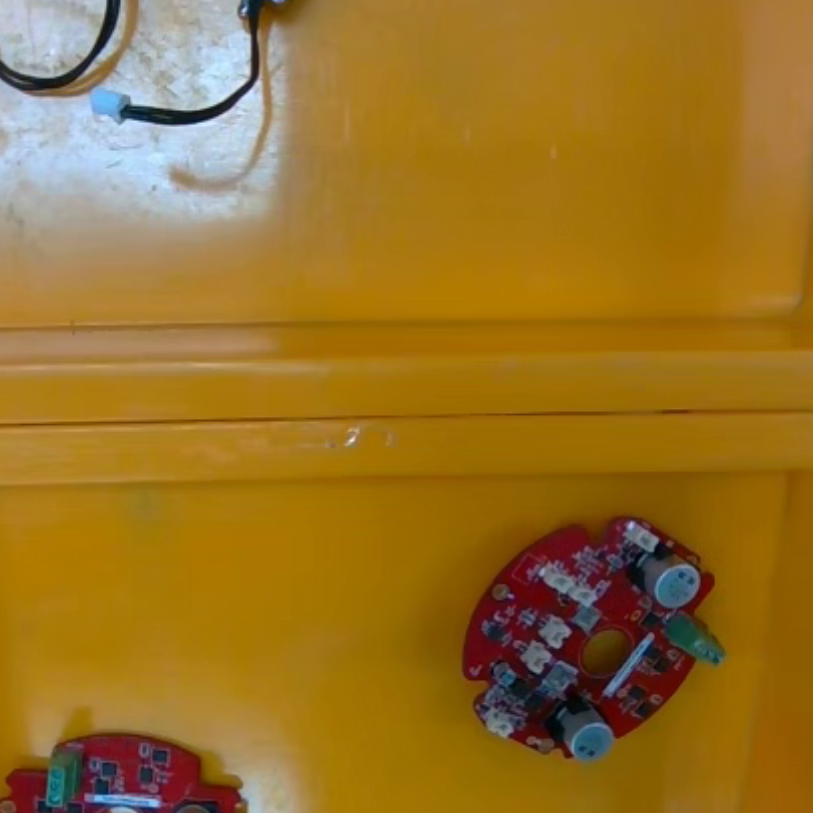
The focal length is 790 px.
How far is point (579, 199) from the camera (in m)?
0.243
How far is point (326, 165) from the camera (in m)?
0.238
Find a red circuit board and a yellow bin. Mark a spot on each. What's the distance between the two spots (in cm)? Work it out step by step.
Red circuit board: at (532, 645), depth ~ 27.1 cm
Yellow bin: at (263, 444), depth ~ 19.7 cm
Gap across the image ~ 10.4 cm
Depth gap = 27.1 - 19.7 = 7.4 cm
Total distance = sqrt(gap across the image**2 + depth gap**2) = sqrt(10.4**2 + 7.4**2) = 12.8 cm
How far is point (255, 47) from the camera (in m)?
0.227
